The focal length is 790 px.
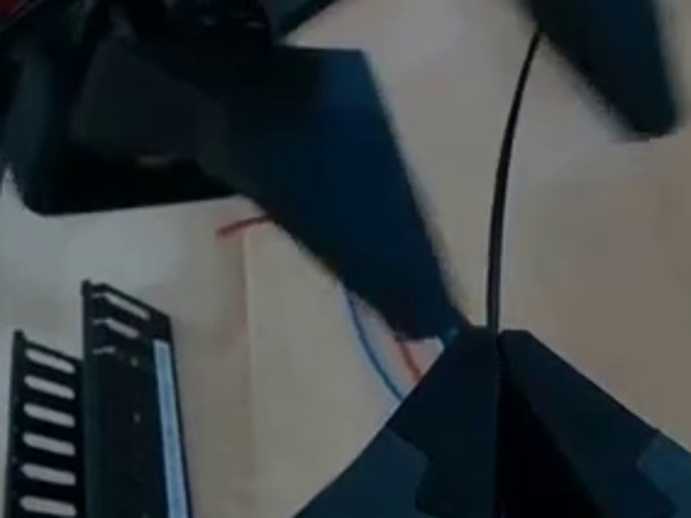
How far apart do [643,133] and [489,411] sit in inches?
1.62

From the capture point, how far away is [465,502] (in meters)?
0.062

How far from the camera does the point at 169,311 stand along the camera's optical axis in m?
0.388

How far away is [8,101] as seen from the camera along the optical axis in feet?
1.922

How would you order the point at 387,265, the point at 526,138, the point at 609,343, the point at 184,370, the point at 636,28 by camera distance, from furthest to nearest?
the point at 184,370 → the point at 526,138 → the point at 609,343 → the point at 387,265 → the point at 636,28

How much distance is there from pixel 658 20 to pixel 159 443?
0.942 ft

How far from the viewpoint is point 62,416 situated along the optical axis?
0.356m

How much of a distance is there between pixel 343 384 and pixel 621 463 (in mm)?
245

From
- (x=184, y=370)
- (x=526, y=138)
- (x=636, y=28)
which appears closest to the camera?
(x=636, y=28)

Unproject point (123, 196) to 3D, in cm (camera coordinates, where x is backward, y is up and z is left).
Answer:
(-19.6, 1.5, 5.3)

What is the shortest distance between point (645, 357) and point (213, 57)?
16.3 cm

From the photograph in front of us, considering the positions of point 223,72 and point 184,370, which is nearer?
point 223,72

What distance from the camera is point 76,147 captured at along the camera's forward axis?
172mm

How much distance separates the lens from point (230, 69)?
0.153 metres

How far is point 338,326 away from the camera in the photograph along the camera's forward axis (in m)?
0.322

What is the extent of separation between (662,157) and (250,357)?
0.186 m

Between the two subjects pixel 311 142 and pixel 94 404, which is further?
pixel 94 404

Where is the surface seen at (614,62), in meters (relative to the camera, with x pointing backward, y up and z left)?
(-0.096, 0.025, -0.034)

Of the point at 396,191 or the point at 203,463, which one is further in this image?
the point at 203,463

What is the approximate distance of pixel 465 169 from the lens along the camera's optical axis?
1.034 ft

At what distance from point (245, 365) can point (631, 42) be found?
0.875 ft

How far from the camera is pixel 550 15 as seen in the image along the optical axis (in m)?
0.097

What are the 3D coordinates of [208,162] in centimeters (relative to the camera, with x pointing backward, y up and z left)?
(-15.0, 1.8, 2.5)
